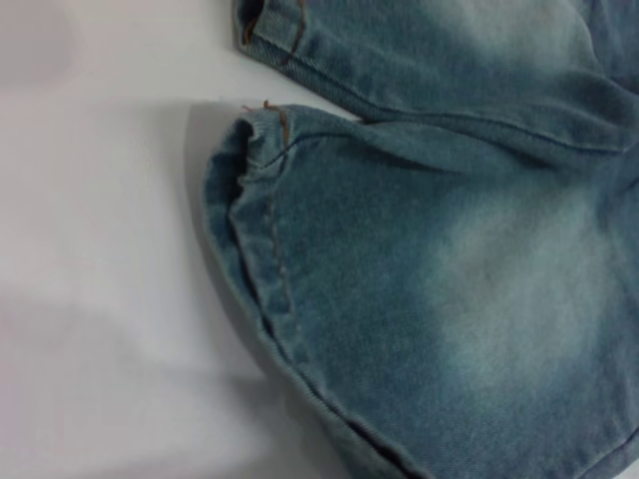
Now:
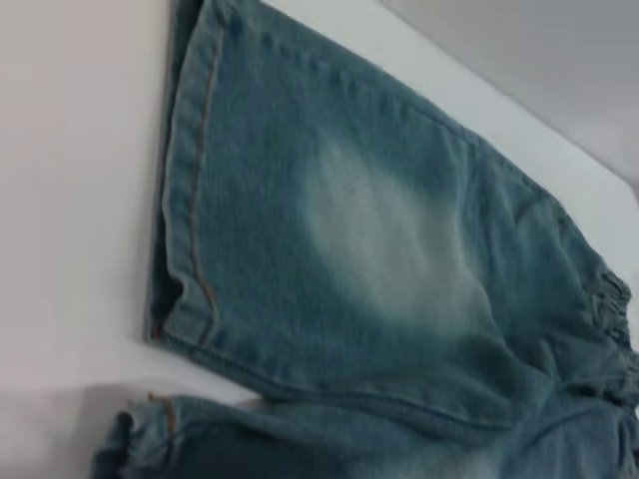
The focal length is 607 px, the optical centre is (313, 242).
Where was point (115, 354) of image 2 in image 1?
[209, 61]
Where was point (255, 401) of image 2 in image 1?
[351, 121]
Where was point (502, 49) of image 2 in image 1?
out of view
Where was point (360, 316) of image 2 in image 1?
[454, 44]
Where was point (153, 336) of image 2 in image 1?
[244, 42]
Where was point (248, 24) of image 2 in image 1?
out of view
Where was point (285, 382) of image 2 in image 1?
[381, 103]
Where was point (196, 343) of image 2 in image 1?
[289, 50]
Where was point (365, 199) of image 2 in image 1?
out of view
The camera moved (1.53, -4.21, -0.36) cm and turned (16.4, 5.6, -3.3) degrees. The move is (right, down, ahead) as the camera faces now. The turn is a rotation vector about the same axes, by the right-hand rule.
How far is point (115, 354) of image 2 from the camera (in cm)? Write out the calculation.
Same point in image 1: (209, 61)
Lens distortion: small
Corrected for the turn = (209, 61) rotated by (-16.4, -5.6, 3.3) degrees = (158, 231)
Disparity in y = 231 - 354 = -123 px
Pixels from centre = 231 - 242 = -11 px
Depth = (focal length · move down - pixels from centre · move ahead) / disparity = (607 · (-4.21) - (-11) · (-0.36)) / (-123) = (-2555.47 - 3.96) / (-123) = -2559.43 / (-123) = 20.8 cm
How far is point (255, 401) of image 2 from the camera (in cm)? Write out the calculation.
Same point in image 1: (351, 121)
Lens distortion: small
Corrected for the turn = (351, 121) rotated by (-16.4, -5.6, 3.3) degrees = (293, 297)
Disparity in y = 297 - 401 = -104 px
Pixels from centre = 297 - 242 = 55 px
Depth = (focal length · move down - pixels from centre · move ahead) / disparity = (607 · (-4.21) - 55 · (-0.36)) / (-104) = (-2555.47 - (-19.8)) / (-104) = -2535.67 / (-104) = 24.4 cm
